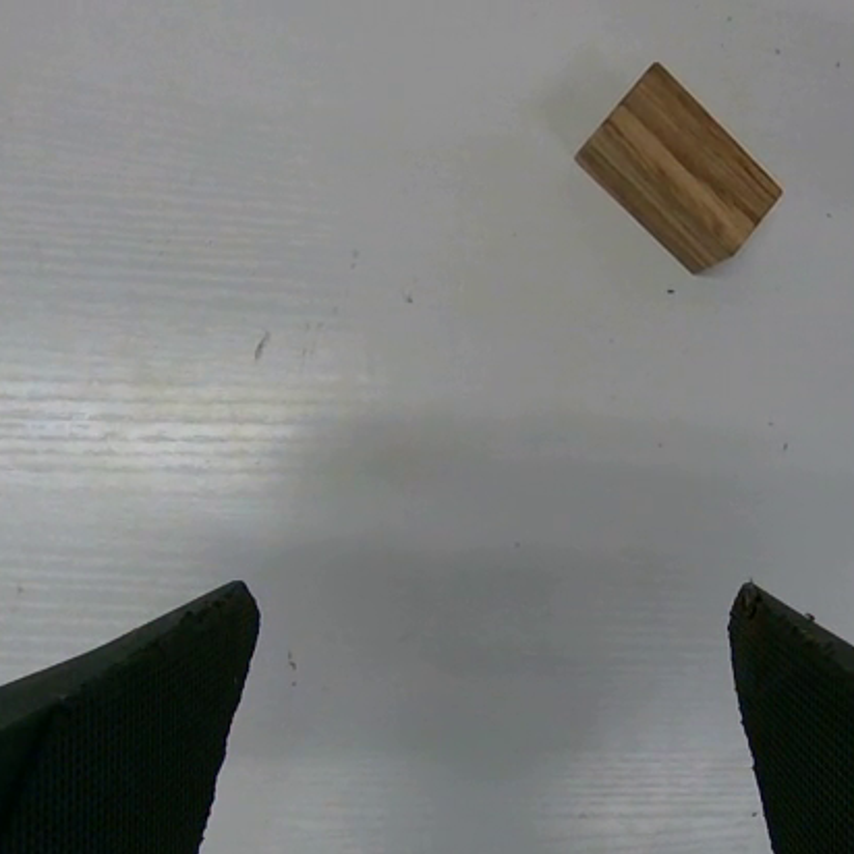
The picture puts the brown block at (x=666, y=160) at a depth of 0.257 metres.
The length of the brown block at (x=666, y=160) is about 0.058 metres.
